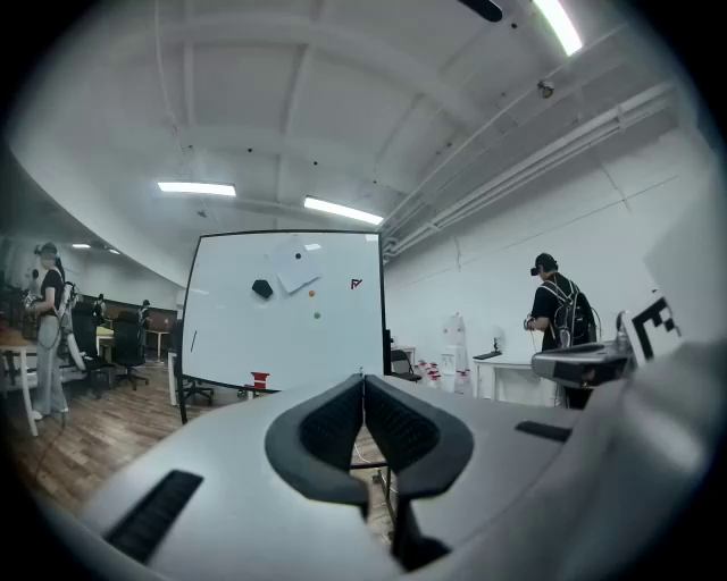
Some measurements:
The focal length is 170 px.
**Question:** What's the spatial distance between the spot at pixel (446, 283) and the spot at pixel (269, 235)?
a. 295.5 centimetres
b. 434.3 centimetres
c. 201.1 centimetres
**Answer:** a.

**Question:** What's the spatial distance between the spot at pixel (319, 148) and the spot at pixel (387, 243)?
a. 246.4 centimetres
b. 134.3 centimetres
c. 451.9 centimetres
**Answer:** a.

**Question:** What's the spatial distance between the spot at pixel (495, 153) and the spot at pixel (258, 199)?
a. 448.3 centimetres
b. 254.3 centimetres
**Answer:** a.

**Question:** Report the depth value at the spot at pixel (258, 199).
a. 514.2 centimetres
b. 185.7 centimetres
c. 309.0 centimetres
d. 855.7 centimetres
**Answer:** c.

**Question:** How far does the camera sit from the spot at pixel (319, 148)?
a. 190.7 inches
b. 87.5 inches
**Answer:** b.

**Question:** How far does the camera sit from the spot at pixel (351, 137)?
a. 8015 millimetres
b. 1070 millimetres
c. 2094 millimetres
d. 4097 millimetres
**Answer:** c.

